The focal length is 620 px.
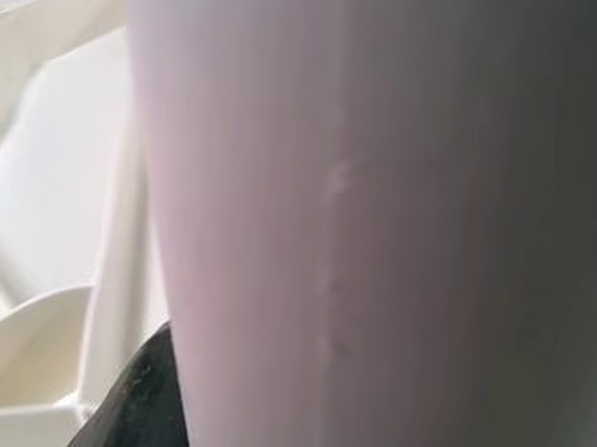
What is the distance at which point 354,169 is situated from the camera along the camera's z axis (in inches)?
1.81

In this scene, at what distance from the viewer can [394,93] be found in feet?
0.142

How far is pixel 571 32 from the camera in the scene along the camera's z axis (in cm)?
4.1

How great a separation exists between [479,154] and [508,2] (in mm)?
10

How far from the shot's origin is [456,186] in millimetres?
46

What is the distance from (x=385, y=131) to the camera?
0.146ft

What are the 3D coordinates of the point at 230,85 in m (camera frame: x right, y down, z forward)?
(-0.005, -0.010, 0.047)

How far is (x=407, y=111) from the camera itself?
4.4 centimetres

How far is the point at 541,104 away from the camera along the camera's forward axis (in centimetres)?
4.3

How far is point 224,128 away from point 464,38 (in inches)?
0.75

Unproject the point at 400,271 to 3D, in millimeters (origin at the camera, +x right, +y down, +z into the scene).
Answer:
(8, 4, 49)

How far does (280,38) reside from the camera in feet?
0.143

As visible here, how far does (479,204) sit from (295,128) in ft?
0.049

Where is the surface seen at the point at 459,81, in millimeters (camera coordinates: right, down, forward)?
(11, -10, 43)

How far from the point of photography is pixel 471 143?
0.044 metres
